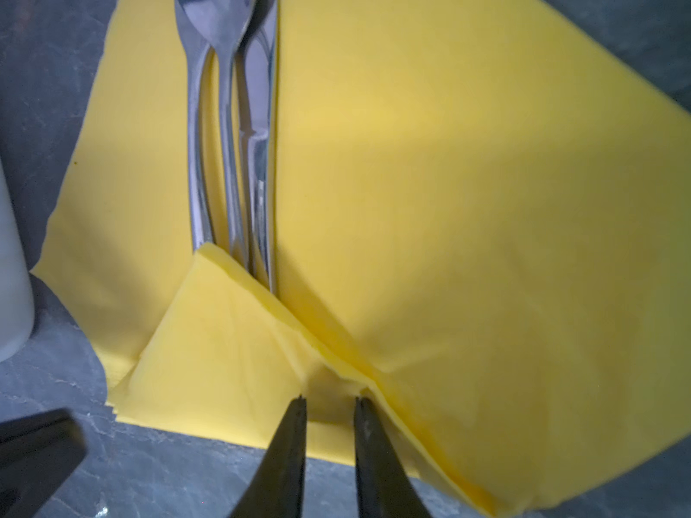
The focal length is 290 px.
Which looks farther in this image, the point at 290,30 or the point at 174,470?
the point at 174,470

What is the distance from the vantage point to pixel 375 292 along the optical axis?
0.088 meters

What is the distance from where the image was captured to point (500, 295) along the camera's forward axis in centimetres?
7.9

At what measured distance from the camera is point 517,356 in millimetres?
79

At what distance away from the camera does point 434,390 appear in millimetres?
88

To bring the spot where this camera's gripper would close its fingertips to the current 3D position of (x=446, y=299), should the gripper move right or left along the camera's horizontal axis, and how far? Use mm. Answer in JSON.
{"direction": "right", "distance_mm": 34}

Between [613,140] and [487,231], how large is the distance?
3.0cm

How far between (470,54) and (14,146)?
0.215 meters

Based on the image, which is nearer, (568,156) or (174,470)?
(568,156)

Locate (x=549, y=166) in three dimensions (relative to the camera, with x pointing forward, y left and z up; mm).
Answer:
(70, -47, 20)

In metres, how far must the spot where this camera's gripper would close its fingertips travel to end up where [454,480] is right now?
0.041

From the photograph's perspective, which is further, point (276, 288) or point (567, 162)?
point (276, 288)

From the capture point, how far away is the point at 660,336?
70 mm

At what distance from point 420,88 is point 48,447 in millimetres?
144

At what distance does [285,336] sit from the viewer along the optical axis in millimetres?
94

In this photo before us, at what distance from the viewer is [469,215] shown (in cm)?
7.7

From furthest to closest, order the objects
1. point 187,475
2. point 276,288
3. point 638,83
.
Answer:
point 187,475 > point 276,288 > point 638,83

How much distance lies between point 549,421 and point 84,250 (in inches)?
7.56

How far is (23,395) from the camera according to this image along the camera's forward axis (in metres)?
0.190

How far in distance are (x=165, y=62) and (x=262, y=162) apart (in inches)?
2.09

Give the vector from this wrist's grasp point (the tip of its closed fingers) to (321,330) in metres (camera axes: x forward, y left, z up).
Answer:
(0.000, 0.001, 0.026)

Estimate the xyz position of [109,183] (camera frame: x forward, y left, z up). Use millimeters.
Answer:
(120, 103, 31)

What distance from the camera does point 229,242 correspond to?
98mm

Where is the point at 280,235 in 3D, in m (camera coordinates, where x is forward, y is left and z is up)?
(0.095, 0.022, 0.007)

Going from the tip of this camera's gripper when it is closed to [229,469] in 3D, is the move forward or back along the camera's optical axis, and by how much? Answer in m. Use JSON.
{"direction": "forward", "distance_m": 0.033}

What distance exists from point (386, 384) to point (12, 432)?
0.113m

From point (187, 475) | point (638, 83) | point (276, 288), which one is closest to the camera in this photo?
point (638, 83)
